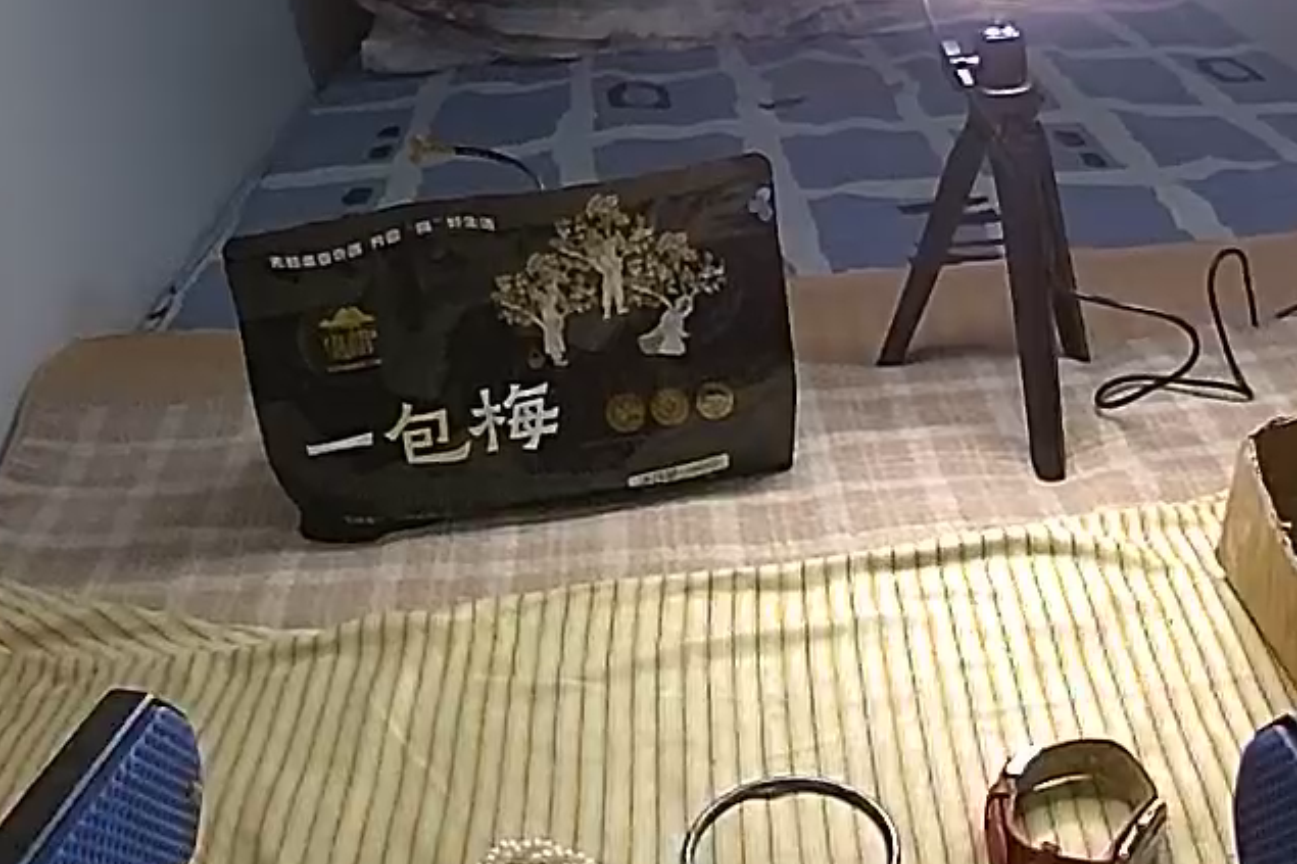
Input: Is the black snack bag at column 446, row 360 skinnier than 0.06 meters?
Output: Nope
Input: Pretend the robot grabs the tripod at column 1001, row 148 and brings it to the black snack bag at column 446, row 360. Does the gripper carry it left or right in the frame?
Output: Left
Input: Which horizontal direction in the frame leads the black snack bag at column 446, row 360 to the brown-strap watch at column 1103, row 764?
Output: Right
Input: Which is it in the photo: is the brown-strap watch at column 1103, row 764 up or down from the black snack bag at column 446, row 360?
Output: Down
